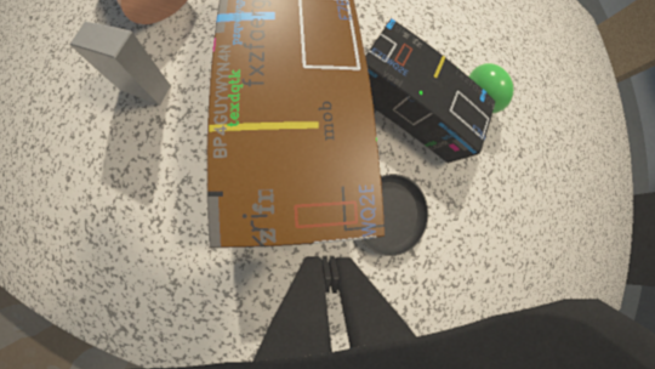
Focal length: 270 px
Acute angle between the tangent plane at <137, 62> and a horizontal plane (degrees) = 90 degrees
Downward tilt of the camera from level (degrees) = 77 degrees
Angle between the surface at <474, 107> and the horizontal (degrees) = 0 degrees
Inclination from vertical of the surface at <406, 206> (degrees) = 90 degrees
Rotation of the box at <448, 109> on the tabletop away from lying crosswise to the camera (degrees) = 32 degrees
